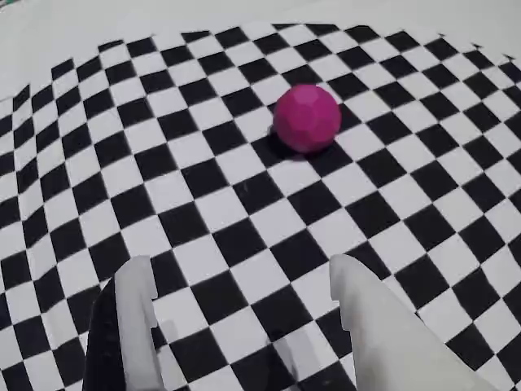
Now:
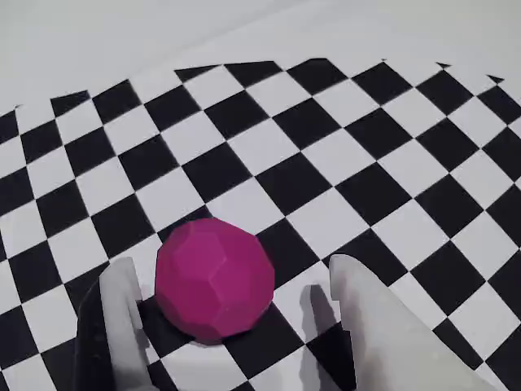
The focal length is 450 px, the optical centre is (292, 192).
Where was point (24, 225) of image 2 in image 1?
[168, 100]
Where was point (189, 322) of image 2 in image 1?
[296, 129]
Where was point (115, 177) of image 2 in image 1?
[236, 77]
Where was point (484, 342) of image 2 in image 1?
[459, 176]
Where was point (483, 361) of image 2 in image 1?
[459, 186]
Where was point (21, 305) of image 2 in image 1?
[166, 142]
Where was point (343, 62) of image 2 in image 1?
[378, 29]
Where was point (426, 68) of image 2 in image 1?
[430, 36]
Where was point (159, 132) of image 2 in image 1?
[264, 56]
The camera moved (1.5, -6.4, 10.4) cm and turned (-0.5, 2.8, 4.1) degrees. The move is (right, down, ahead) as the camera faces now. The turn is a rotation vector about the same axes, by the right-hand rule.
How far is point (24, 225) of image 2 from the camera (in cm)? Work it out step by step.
Match in image 1: (168, 100)
Lens distortion: too large to triangulate
Depth by eye ≈ 14.3 cm
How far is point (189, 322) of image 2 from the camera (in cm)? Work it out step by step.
Match in image 1: (296, 129)
Lens distortion: too large to triangulate
Depth by eye ≈ 10.7 cm
